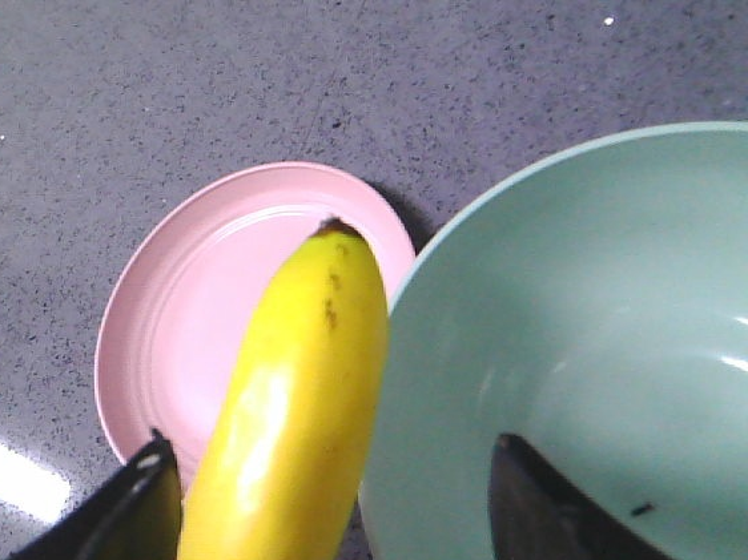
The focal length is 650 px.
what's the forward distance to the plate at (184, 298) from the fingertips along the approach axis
approximately 274 millimeters
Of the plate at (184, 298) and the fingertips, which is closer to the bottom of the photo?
the fingertips
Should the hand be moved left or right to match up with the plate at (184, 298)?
left
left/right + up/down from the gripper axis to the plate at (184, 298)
83 millimeters to the left, then 64 millimeters down
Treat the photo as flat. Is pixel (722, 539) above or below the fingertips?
below
